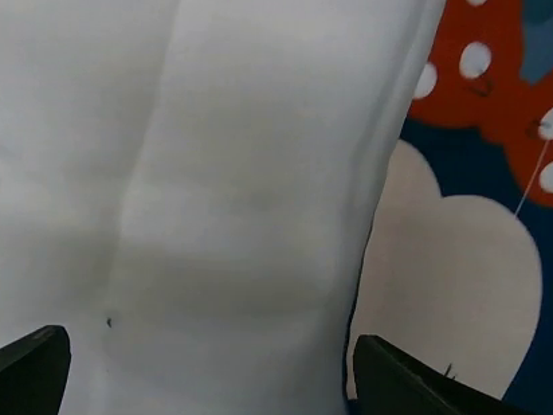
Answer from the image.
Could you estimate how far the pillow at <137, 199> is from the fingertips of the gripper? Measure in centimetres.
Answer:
6.2 cm
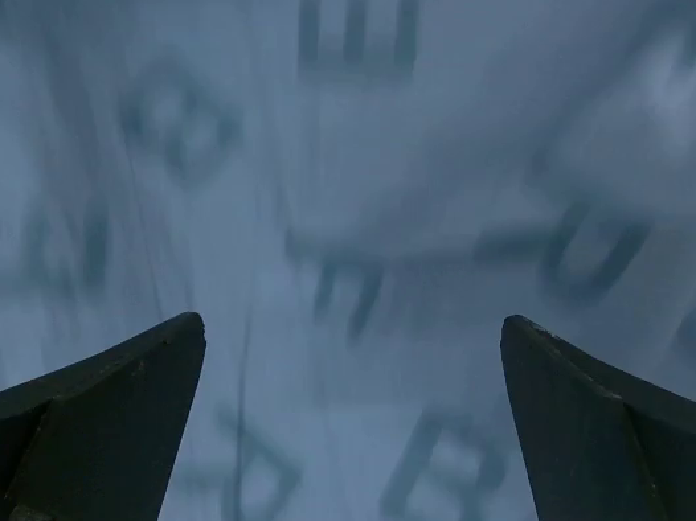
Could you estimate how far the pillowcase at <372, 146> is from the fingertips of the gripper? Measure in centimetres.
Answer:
12.1 cm
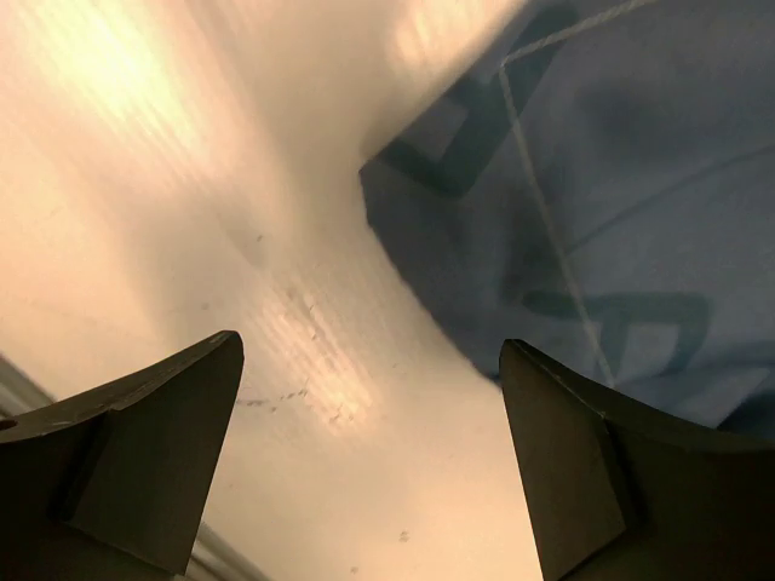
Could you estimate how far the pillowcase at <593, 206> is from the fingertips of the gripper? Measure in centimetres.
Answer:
8.7 cm
